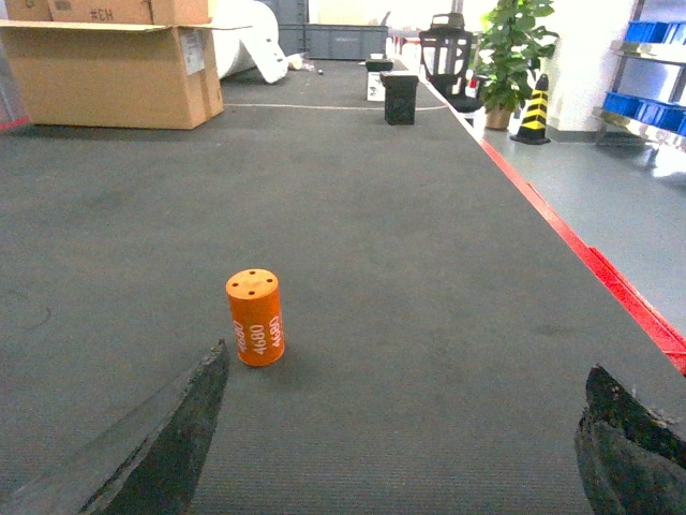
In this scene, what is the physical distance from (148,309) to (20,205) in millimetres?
436

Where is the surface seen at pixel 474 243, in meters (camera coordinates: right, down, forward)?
(0.181, -0.037, 0.628)

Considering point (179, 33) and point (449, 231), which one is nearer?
point (449, 231)

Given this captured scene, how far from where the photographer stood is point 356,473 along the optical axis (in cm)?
31.3

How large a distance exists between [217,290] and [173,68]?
0.819 m

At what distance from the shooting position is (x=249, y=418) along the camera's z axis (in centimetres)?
35.0

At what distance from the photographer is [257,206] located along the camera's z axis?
0.726 meters

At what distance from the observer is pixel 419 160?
0.969m

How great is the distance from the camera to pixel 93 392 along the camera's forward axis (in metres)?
0.371

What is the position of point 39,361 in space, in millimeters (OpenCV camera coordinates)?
(-291, 87, 402)

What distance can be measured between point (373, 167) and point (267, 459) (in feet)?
2.309

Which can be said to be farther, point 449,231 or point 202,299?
point 449,231

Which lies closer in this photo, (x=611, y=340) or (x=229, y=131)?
(x=611, y=340)

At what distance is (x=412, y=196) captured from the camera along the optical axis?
0.782 metres

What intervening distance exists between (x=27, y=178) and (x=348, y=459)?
857mm

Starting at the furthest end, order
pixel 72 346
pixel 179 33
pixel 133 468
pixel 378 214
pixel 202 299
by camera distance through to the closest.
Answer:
pixel 179 33
pixel 378 214
pixel 202 299
pixel 72 346
pixel 133 468

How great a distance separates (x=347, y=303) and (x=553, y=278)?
26.9 cm

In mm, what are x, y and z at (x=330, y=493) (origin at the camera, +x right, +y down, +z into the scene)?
(-14, 158, 302)

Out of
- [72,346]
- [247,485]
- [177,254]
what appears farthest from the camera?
[177,254]

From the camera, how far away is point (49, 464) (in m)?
0.314

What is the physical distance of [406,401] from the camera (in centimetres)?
36.8

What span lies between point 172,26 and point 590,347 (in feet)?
3.568

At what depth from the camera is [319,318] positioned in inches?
18.22
